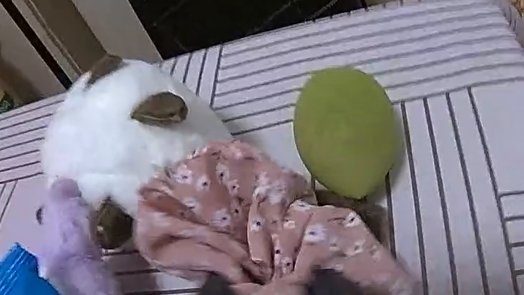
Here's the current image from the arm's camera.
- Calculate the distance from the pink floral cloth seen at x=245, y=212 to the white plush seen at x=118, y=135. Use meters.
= 0.054
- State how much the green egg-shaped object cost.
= Can't tell from the photo.
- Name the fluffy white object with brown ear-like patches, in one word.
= Plush
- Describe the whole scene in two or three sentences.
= Several soft items lie on a pale surface with dark stripes. A white plush with brown patches sits beside a green egg-shaped object, with a pink floral cloth in front of them. Part of something purple and a shiny blue item show at the lower left.
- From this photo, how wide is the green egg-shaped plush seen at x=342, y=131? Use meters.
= 0.037
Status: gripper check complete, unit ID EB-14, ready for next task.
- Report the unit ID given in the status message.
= EB-14
